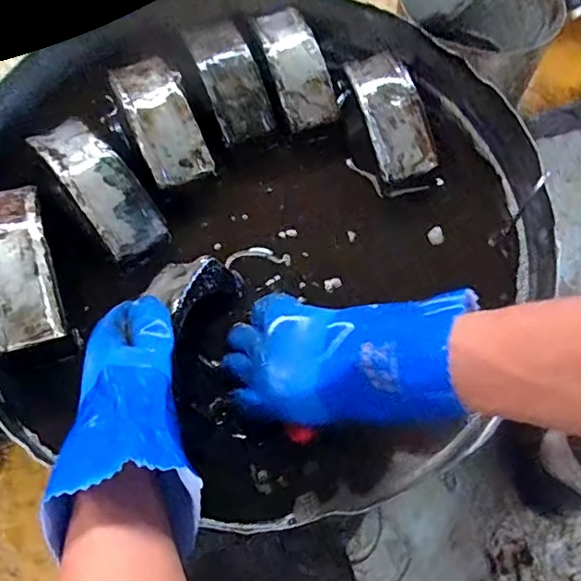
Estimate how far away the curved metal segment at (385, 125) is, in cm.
58.4
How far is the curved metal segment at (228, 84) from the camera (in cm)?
60.2
